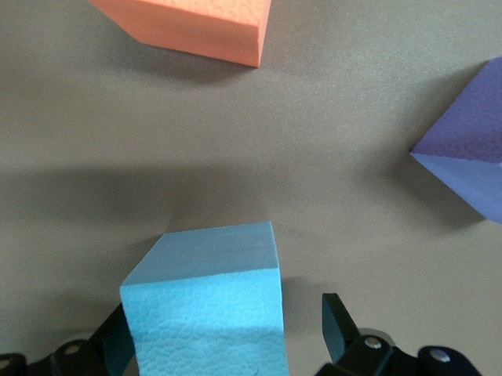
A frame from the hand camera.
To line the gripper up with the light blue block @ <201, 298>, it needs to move 0.8cm left.
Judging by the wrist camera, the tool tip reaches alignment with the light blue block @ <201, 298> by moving up.
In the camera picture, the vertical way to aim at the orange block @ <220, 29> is up.
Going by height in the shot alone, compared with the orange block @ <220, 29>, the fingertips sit lower.
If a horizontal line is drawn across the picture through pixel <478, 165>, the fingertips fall below it.
